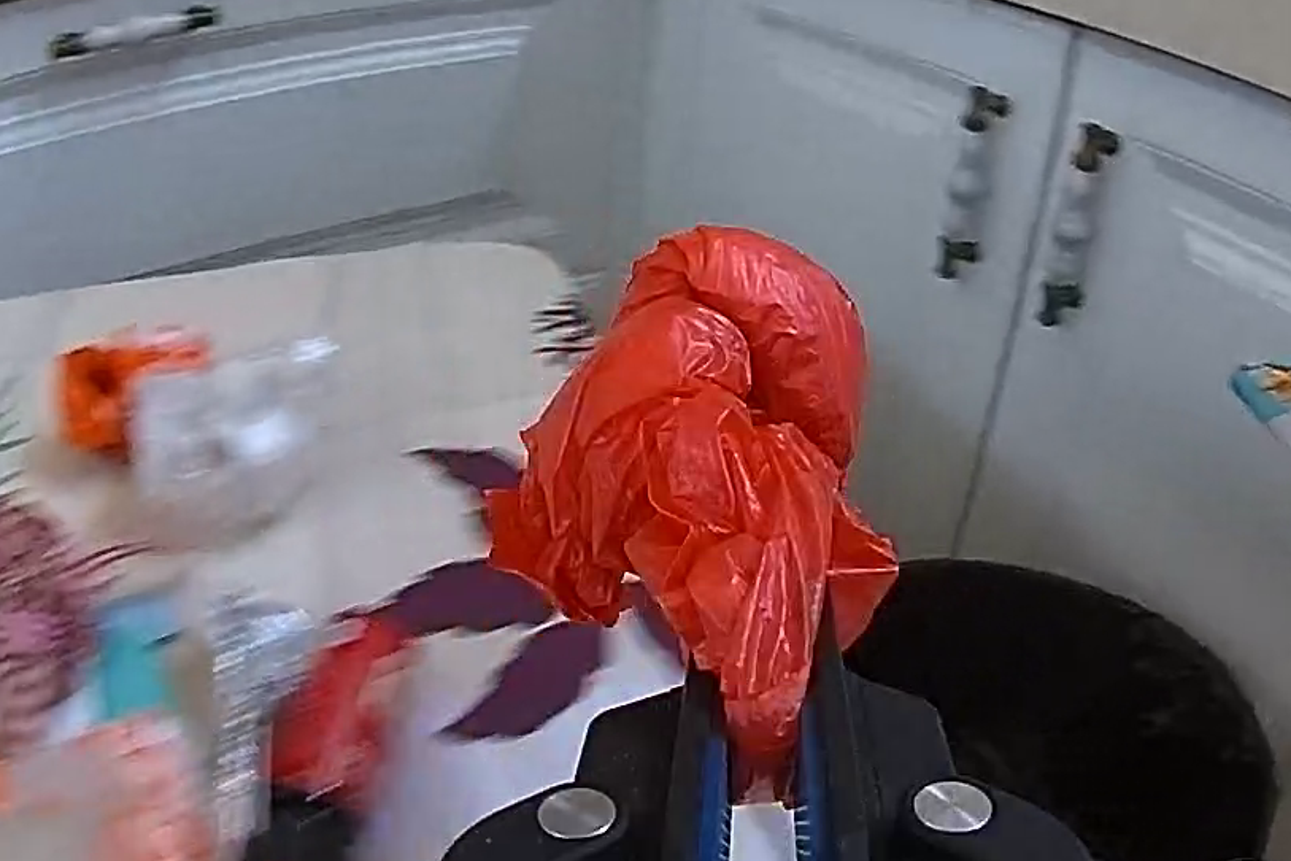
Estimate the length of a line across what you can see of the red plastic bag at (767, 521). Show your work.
True span ≈ 5.1 cm
Edges: (563, 387), (882, 597)
Span in pixels = √((882 − 563)² + (597 − 387)²) = 382 px
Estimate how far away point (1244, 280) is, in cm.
44.7
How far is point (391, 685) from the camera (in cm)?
19.9
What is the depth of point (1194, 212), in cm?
46.1
